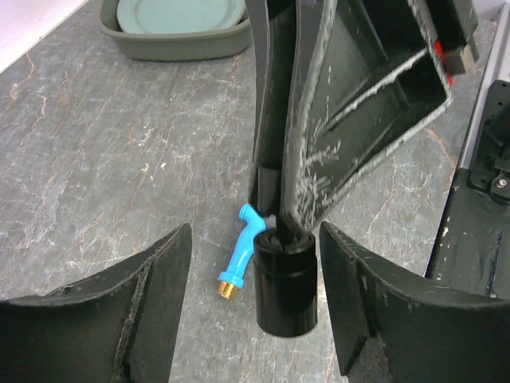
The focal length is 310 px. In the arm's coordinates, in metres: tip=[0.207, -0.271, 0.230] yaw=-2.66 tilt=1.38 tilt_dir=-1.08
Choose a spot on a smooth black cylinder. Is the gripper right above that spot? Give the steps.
Smooth black cylinder: at (285, 269)
Spot straight below the gripper: (256, 231)
Gap right in the picture ≈ 0.013 m
Gap up in the picture ≈ -0.023 m
Picture right, in the arm's axes = (cos(yaw), sin(yaw)) = (cos(-2.66), sin(-2.66)) = (-0.886, -0.463)
Picture up, in the arm's axes = (-sin(yaw), cos(yaw)) = (0.463, -0.886)
Move = gap right * picture right + gap up * picture up = 0.013 * (-0.886, -0.463) + (-0.023) * (0.463, -0.886) = (-0.022, 0.014) m
Goal = tip + move = (0.207, -0.271) + (-0.022, 0.014) = (0.185, -0.257) m
Length of the move = sqrt((-0.022)^2 + 0.014^2) = 0.026 m
Lined up (within 0.02 m)? 0.026 >= 0.02, so no
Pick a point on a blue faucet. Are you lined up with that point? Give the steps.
Blue faucet: at (231, 278)
Spot straight below the gripper: (256, 231)
Gap right in the picture ≈ -0.038 m
Gap up in the picture ≈ 0.024 m, after correcting for the viewing angle (in raw pixels, the point is below the landing spot)
Picture right, in the arm's axes = (cos(yaw), sin(yaw)) = (cos(-2.66), sin(-2.66)) = (-0.886, -0.463)
Picture up, in the arm's axes = (-sin(yaw), cos(yaw)) = (0.463, -0.886)
Move = gap right * picture right + gap up * picture up = -0.038 * (-0.886, -0.463) + 0.024 * (0.463, -0.886) = (0.045, -0.004) m
Goal = tip + move = (0.207, -0.271) + (0.045, -0.004) = (0.252, -0.275) m
Length of the move = sqrt(0.045^2 + (-0.004)^2) = 0.045 m
Lined up (within 0.02 m)? 0.045 >= 0.02, so no
